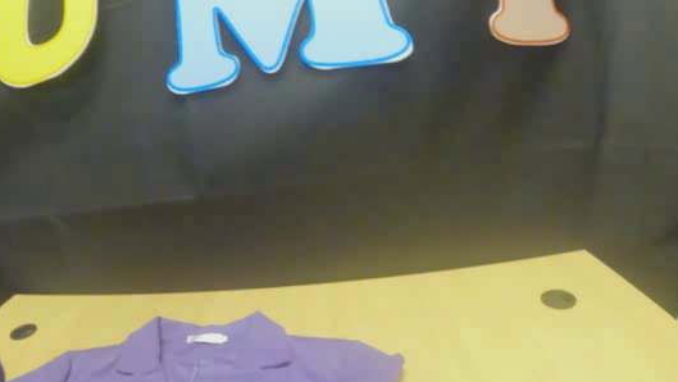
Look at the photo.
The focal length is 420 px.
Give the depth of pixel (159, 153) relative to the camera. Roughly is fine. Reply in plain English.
The camera sees pixel (159, 153) at a depth of 58cm.
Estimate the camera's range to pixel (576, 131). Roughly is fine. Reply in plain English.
Seen from the camera, pixel (576, 131) lies at a depth of 59cm.
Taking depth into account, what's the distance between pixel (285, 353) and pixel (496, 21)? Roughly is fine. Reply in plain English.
In the real scene, pixel (285, 353) and pixel (496, 21) are separated by 58cm, point to point.
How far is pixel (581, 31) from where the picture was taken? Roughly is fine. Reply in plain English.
The depth at pixel (581, 31) is 54cm.
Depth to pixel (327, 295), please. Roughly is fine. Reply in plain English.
Pixel (327, 295) sits 60cm from the camera.
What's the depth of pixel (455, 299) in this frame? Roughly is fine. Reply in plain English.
The range from the camera to pixel (455, 299) is 55cm.
